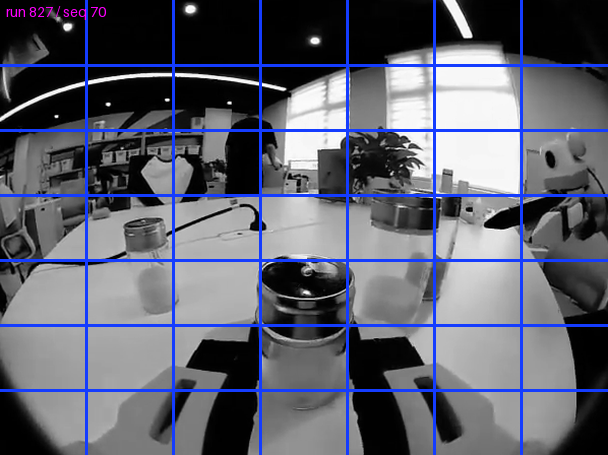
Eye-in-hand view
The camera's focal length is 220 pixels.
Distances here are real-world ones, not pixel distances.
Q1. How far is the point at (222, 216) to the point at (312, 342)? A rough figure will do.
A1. 22 inches.

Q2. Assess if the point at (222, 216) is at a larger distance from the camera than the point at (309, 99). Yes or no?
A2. No.

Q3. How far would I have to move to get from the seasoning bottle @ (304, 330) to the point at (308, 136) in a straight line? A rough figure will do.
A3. 154 inches.

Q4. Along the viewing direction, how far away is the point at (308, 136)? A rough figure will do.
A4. 142 inches.

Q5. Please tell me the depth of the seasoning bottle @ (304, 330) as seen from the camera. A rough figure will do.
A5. 3 inches.

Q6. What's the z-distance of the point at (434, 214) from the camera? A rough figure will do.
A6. 5 inches.

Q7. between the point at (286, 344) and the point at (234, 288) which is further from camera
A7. The point at (234, 288).

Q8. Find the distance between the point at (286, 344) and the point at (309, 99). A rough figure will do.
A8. 165 inches.

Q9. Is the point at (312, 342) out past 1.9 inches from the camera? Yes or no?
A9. Yes.

